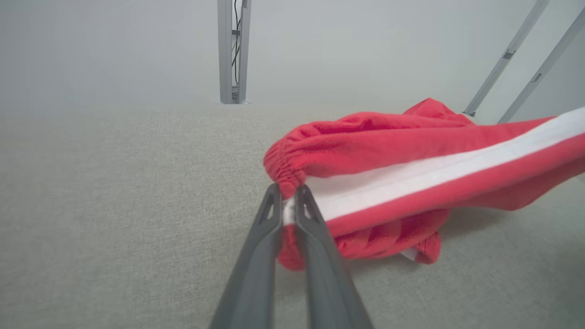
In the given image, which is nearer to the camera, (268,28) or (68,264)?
(68,264)

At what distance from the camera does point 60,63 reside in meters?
0.437

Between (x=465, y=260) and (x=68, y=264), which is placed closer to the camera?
(x=68, y=264)

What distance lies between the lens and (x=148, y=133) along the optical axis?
9.87 inches

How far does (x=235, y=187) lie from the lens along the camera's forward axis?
200mm

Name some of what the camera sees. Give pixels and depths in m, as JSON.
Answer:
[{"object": "shorts", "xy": [411, 156], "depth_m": 0.124}]

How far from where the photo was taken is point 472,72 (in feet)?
2.692

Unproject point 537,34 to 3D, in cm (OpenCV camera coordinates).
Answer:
(86.7, -44.0, 73.3)

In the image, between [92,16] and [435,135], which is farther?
[92,16]

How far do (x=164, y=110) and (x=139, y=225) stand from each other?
197 mm

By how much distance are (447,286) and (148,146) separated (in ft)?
0.957

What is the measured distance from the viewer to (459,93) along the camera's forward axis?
2.863ft

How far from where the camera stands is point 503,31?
0.736 metres

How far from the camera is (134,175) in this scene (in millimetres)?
194

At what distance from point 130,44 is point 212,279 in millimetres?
538

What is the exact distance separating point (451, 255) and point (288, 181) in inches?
6.80

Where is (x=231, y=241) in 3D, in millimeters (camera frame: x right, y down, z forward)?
(-42, 59, 160)

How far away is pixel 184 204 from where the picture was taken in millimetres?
178
